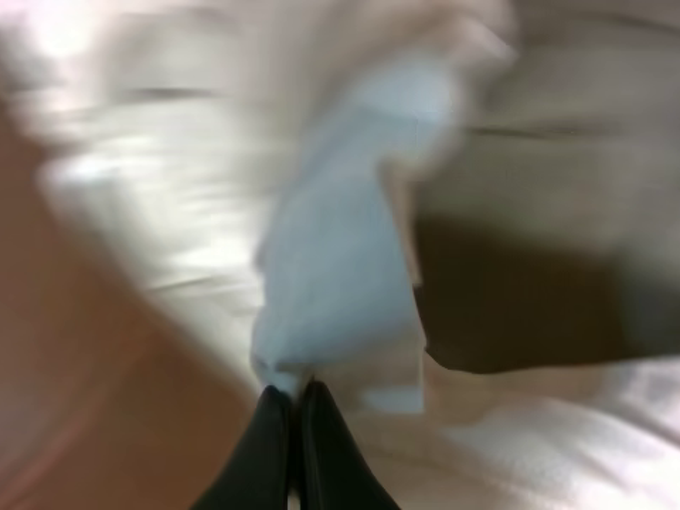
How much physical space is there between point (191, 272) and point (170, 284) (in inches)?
0.75

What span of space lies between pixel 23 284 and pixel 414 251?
0.321 m

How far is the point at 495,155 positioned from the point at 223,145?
17.7 centimetres

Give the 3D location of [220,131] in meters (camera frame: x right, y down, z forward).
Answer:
(-0.084, -0.087, 0.315)

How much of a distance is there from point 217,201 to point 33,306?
0.191 m

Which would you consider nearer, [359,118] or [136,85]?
[359,118]

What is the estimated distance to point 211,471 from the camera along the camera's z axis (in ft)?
1.001

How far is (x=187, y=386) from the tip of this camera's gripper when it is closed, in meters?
0.245

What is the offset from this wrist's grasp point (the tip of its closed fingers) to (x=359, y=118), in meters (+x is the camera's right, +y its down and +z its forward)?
(0.020, -0.119, 0.190)

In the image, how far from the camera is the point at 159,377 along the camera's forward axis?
1.047 feet

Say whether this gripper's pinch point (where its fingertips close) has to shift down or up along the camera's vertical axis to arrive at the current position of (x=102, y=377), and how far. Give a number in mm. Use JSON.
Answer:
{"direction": "down", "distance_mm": 59}

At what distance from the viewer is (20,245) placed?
1.191 feet

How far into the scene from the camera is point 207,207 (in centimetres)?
31.6

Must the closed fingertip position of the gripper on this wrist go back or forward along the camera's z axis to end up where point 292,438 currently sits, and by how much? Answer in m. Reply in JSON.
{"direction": "back", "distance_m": 0.022}

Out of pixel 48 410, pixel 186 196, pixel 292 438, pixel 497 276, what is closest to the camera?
pixel 292 438

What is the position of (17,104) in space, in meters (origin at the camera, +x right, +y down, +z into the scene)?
(-0.277, -0.130, 0.367)

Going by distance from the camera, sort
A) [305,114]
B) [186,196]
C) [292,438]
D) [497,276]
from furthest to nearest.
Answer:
1. [186,196]
2. [305,114]
3. [497,276]
4. [292,438]

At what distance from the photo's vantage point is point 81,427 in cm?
34.0

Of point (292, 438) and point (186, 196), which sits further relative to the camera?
point (186, 196)

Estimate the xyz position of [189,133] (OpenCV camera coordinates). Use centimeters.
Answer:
(-10.9, -8.7, 32.1)

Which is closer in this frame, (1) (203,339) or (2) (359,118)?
(2) (359,118)

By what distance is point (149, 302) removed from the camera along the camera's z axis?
32.3cm

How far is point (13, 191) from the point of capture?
36.7 centimetres

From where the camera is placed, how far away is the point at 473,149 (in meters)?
0.276

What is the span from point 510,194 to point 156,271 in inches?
9.45

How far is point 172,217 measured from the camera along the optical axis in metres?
0.321

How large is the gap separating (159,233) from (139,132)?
0.078 metres
